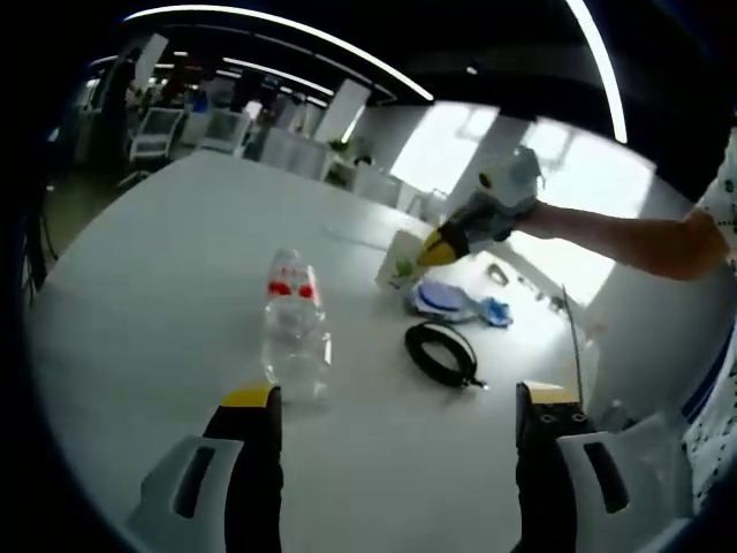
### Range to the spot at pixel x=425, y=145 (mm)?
approximately 3794 millimeters

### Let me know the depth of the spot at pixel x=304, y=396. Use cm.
approximately 16.3 centimeters

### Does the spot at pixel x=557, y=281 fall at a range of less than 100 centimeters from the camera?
no

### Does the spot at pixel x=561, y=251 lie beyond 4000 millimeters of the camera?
no

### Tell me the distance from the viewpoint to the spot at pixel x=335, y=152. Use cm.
approximately 319.6 centimeters

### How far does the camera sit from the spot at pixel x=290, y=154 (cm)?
approximately 122.3 centimeters

